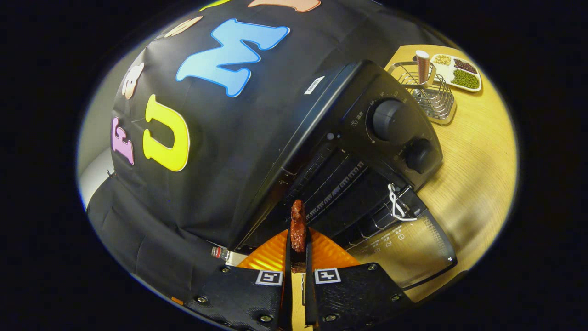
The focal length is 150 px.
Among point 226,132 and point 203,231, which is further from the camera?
point 203,231

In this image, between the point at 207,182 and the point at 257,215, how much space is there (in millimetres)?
526

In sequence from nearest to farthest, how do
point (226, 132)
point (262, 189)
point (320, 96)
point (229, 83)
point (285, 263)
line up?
1. point (285, 263)
2. point (320, 96)
3. point (262, 189)
4. point (229, 83)
5. point (226, 132)

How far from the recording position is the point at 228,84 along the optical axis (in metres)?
0.345

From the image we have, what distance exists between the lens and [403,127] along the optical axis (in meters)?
0.085

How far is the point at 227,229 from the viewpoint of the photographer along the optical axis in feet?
2.209

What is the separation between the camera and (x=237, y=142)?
1.502 feet

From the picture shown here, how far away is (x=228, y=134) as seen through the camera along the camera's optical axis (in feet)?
1.441

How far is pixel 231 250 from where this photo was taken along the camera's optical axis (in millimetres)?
191

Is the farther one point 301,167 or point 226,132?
point 226,132

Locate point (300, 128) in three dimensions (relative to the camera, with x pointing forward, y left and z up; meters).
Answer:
(0.105, -0.003, 0.033)

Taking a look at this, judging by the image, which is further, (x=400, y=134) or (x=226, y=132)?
(x=226, y=132)

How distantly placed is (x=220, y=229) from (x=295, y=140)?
80.7cm

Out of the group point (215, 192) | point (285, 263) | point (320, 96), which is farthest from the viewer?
point (215, 192)

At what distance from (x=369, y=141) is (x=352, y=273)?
104mm

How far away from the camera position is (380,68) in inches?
2.69

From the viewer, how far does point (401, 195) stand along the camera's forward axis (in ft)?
0.498

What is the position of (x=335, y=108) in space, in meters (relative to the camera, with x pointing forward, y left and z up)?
(0.084, -0.025, 0.043)

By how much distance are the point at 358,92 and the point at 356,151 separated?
0.052 meters

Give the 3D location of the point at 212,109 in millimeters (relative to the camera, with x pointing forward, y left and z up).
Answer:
(382, 267, 216)

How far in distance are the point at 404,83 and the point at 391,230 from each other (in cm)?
27.2

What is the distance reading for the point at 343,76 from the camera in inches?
3.08

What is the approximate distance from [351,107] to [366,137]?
0.030 m
